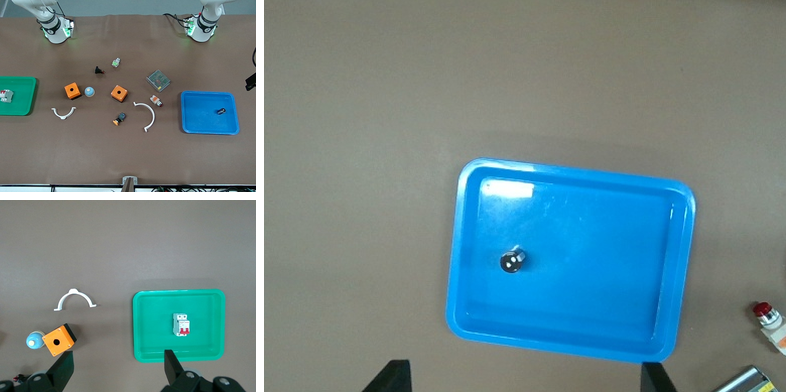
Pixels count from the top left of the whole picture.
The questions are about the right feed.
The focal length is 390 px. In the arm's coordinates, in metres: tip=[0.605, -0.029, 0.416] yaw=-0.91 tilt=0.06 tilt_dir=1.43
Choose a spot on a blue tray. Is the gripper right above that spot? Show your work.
Blue tray: pixel (568, 338)
Spot straight below the gripper: (556, 265)
Error right in the picture ≈ 0.017 m
Error up in the picture ≈ -0.107 m
Picture right, in the arm's axes = (cos(yaw), sin(yaw)) = (cos(-0.91), sin(-0.91)) = (0.614, -0.790)
Picture up, in the arm's axes = (-sin(yaw), cos(yaw)) = (0.790, 0.614)
Move = error right × picture right + error up × picture up = 0.017 × (0.614, -0.790) + (-0.107) × (0.790, 0.614) = (-0.074, -0.079) m
New position = tip + move = (0.605, -0.029) + (-0.074, -0.079) = (0.531, -0.108) m
Distance to move = √((-0.074)² + (-0.079)²) = 0.108 m
Lined up (within 0.02 m)? 0.108 ≥ 0.02, so no
